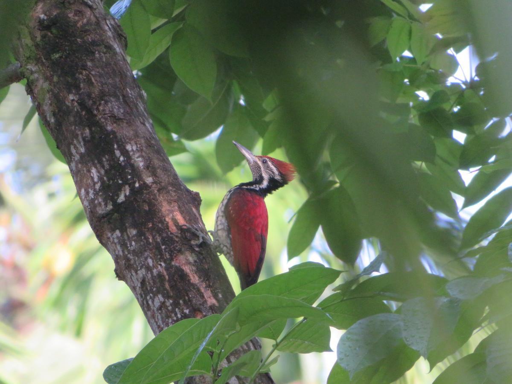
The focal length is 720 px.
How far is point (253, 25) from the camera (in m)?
1.000
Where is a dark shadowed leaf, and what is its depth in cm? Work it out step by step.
Position in the image: (340, 225)
Edges: (332, 189), (350, 263)
Apparent size = √((350 − 332)² + (263 − 189)²) = 76 px
Actual size ≈ 10.5 cm
Distance from the camera = focal length × actual size ÷ apparent size = 720 × 10.5 ÷ 76 = 99.5 cm
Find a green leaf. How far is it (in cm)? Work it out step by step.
Position in the image: (294, 284)
Edges: (224, 309), (338, 274)
Apparent size = √((338 − 224)² + (309 − 274)²) = 119 px
Actual size ≈ 21.4 cm
Distance from the camera = focal length × actual size ÷ apparent size = 720 × 21.4 ÷ 119 = 129.5 cm
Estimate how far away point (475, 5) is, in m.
0.953
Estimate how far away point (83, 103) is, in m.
1.679
